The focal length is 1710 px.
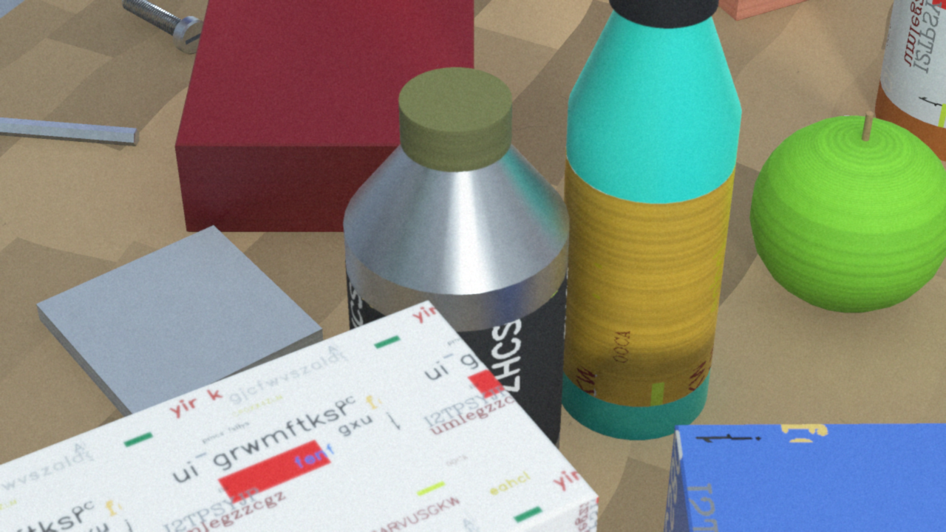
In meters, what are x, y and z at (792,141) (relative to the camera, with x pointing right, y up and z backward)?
(0.107, 0.042, -0.571)

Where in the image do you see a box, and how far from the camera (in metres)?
(303,104), 0.614 metres

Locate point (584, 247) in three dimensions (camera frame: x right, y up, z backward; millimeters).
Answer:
(33, 5, -502)

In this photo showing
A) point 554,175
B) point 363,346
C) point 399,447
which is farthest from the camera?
point 554,175

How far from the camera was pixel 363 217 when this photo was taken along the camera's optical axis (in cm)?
46.7

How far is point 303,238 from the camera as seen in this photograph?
0.619 metres

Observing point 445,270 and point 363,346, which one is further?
point 445,270

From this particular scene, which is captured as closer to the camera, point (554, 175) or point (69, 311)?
point (69, 311)

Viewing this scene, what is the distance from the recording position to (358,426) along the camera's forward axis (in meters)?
0.325

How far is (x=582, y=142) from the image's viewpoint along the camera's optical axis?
0.481 meters

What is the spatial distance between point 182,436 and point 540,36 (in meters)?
0.428

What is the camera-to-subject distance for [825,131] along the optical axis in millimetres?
566

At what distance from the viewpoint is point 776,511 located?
435 millimetres

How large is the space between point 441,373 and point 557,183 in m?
0.314

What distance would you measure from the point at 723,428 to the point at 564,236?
0.222 ft

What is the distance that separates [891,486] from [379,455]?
0.177m

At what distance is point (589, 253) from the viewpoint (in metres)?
0.502

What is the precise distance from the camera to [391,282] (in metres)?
0.457
